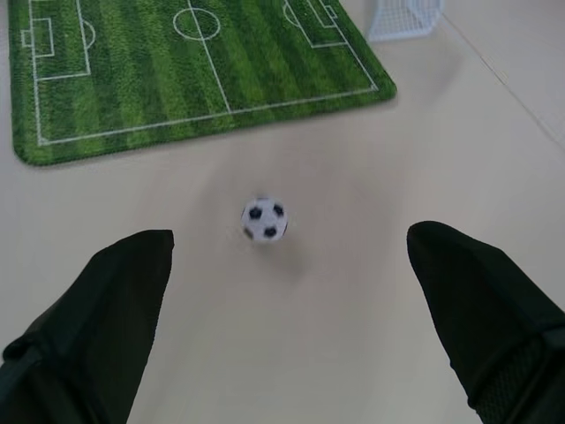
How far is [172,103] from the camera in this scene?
0.210 m

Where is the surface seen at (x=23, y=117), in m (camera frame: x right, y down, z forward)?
(-0.143, -0.053, 0.194)

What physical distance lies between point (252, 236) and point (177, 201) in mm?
43

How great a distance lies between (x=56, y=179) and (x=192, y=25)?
0.147 metres

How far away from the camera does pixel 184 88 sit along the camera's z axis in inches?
8.55

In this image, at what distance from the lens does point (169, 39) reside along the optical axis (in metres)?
0.239

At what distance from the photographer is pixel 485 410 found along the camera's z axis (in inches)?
2.71

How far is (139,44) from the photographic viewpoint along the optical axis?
233 mm

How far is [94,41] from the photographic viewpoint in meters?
0.230

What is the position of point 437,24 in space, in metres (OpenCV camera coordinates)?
(0.135, -0.158, 0.291)

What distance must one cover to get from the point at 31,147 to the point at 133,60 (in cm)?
8.4

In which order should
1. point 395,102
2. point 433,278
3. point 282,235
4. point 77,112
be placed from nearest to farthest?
point 433,278 < point 282,235 < point 77,112 < point 395,102

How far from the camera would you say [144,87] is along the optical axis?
0.214m

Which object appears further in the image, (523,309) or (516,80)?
(516,80)

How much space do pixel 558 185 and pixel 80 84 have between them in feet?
0.990

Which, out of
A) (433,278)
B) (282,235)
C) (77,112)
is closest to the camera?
(433,278)

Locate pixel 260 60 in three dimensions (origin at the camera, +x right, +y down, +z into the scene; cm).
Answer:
(-1.2, -10.4, 23.9)

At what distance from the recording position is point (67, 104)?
201mm

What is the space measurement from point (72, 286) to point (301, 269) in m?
0.115

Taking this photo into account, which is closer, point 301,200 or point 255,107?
point 301,200

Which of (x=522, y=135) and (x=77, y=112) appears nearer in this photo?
(x=77, y=112)

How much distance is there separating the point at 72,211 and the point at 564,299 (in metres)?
0.252

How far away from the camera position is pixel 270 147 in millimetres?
204
